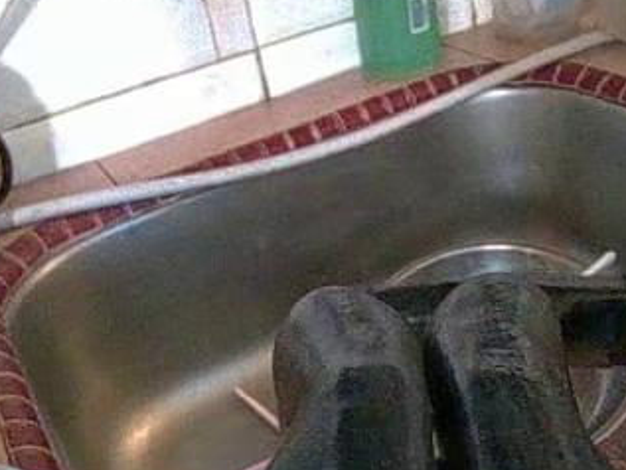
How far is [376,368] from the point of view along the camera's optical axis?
7.7cm

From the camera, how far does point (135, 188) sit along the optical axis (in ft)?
1.60

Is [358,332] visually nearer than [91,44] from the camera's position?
Yes

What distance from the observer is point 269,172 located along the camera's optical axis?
50.9cm

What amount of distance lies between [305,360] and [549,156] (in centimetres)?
51.5

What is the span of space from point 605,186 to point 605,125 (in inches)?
1.69

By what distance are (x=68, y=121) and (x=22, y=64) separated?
0.04m

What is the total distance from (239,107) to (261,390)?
206 millimetres

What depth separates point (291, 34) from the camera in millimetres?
591

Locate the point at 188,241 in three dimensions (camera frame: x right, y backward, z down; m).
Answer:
(-0.077, -0.499, 0.005)

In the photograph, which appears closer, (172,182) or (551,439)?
(551,439)

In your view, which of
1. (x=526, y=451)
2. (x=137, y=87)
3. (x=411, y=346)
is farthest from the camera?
(x=137, y=87)

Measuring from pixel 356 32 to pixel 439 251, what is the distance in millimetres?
178

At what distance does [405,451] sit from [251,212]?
1.477 ft

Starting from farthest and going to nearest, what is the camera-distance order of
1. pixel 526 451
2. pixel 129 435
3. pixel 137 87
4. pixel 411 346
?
pixel 137 87 > pixel 129 435 > pixel 411 346 > pixel 526 451

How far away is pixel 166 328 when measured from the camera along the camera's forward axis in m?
0.50

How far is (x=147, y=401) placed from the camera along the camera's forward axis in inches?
19.53

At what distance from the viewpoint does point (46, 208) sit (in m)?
0.47

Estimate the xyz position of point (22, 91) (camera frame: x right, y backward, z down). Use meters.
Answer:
(-0.181, -0.516, -0.088)

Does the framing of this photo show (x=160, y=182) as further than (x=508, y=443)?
Yes

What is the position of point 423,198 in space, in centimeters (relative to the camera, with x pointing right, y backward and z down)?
(7.9, -56.8, -2.5)

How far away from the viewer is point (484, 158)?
1.886 ft

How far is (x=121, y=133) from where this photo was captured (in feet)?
1.82
